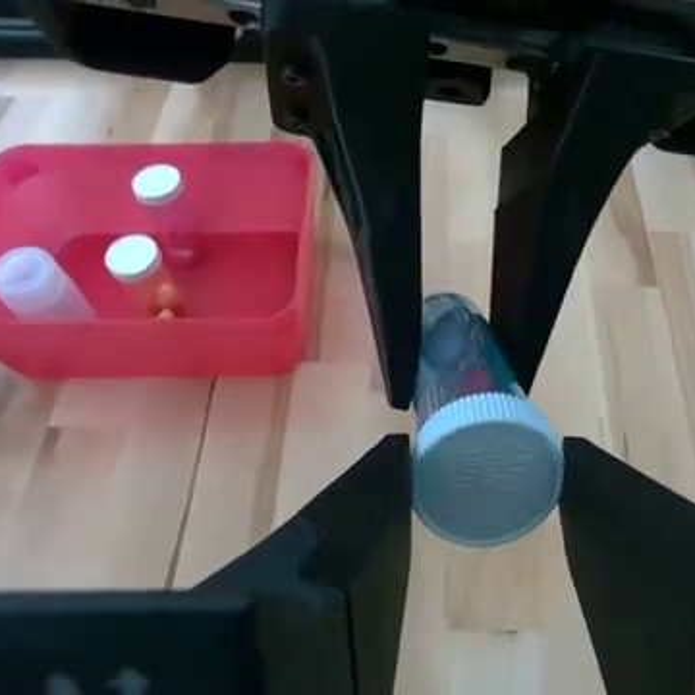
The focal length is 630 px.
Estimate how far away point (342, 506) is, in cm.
7.7
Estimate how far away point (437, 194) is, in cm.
41.6
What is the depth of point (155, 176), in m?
0.339
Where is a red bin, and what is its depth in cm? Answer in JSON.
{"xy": [271, 250], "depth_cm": 39.1}
